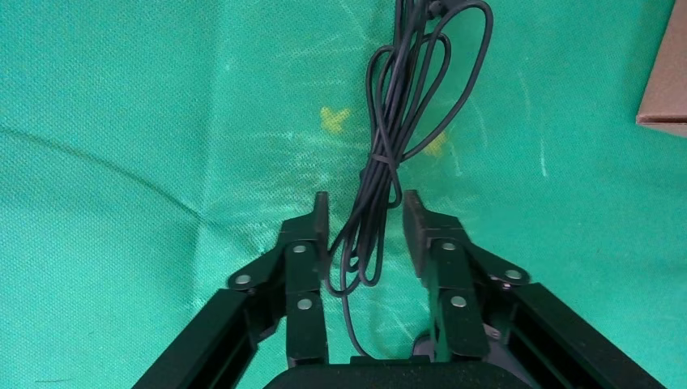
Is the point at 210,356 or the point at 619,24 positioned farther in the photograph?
the point at 619,24

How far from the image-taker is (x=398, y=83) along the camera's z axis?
0.16m

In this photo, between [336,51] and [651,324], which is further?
[651,324]

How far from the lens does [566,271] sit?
0.762 feet

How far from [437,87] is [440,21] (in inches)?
1.20

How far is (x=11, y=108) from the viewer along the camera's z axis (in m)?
0.14

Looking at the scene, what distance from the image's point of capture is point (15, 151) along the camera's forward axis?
0.480ft

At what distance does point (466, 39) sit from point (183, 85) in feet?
0.46

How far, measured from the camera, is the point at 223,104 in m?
0.16

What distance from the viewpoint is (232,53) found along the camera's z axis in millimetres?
156

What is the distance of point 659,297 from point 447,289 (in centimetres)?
26.1

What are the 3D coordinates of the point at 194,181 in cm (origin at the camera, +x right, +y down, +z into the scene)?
(-7.1, -0.8, 16.6)

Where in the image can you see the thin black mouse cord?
(397, 121)

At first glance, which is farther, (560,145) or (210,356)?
(560,145)

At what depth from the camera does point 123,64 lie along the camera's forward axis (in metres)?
0.15

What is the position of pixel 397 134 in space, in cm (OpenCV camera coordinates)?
(2.5, -3.1, 17.1)

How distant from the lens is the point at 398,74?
0.16 m

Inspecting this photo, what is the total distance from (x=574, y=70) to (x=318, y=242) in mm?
181
